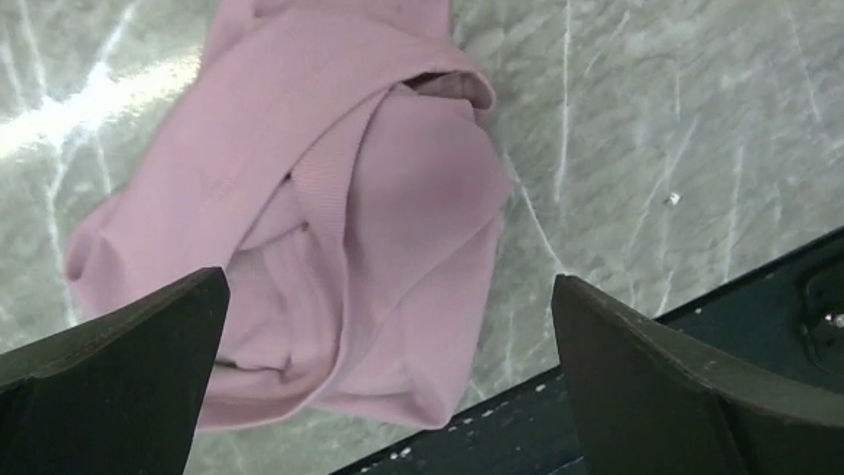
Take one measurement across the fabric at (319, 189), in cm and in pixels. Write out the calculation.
Actual size ≈ 18.1 cm
Opposite edges: (135, 176), (502, 202)
Size in pixels = √((502 − 135)² + (202 − 176)²) = 368 px
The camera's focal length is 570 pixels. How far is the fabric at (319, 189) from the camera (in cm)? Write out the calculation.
Depth = focal length × actual size / size in pixels = 570 × 18.1 / 368 = 28.0 cm
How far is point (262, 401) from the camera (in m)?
0.315
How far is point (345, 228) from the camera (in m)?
0.270
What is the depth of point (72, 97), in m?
0.289
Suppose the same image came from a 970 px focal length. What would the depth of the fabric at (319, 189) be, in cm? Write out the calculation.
Depth = focal length × actual size / size in pixels = 970 × 18.1 / 368 = 47.7 cm
